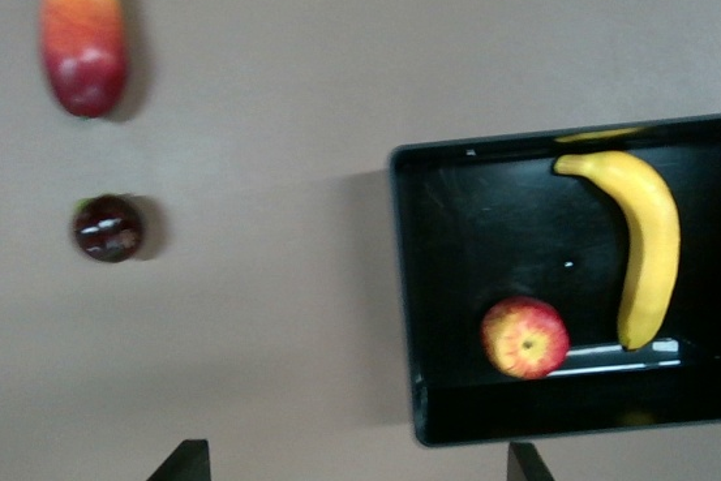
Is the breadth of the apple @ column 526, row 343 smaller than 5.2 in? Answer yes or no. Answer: Yes
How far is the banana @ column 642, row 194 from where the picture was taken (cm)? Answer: Approximately 43.0 cm.
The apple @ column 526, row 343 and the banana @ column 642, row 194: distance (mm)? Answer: About 162 mm, straight-line.
